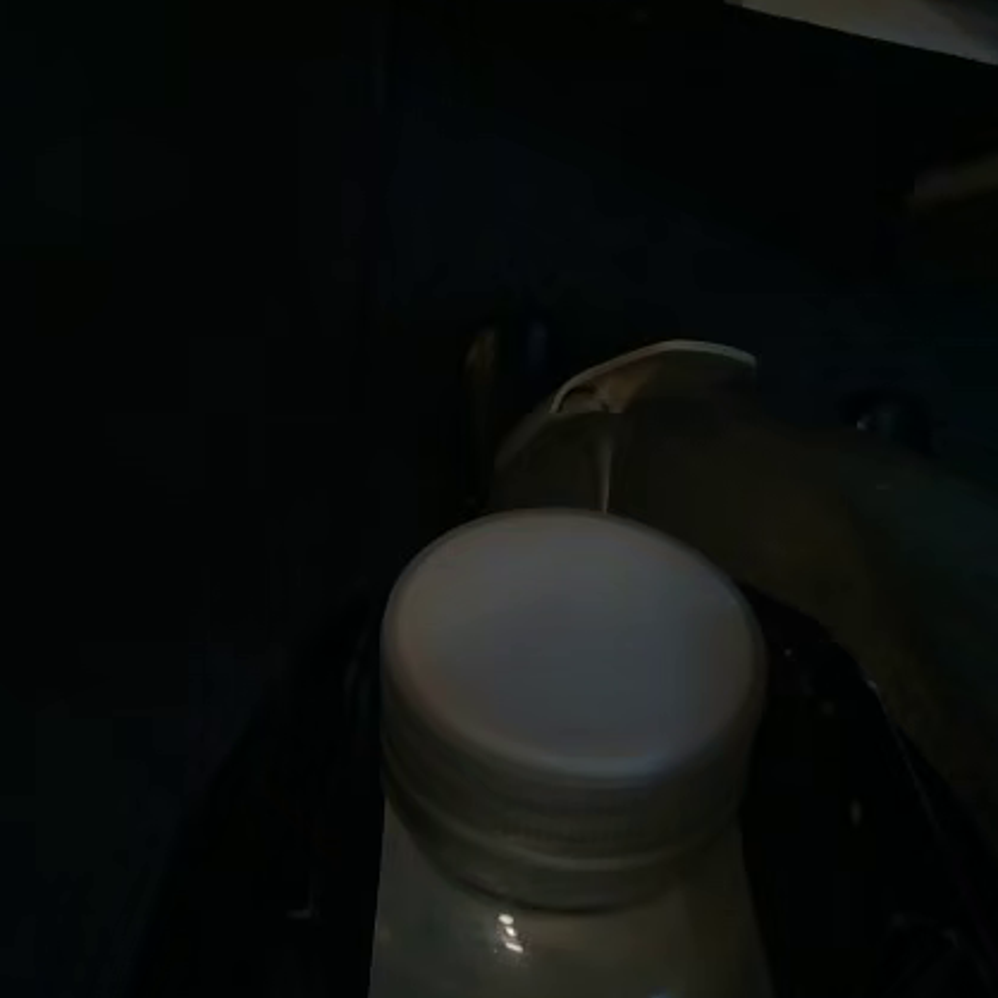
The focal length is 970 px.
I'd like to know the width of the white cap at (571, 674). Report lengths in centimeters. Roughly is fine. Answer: About 3 centimeters across.
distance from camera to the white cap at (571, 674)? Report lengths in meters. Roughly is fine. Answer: Its depth is about 0.08 meters.
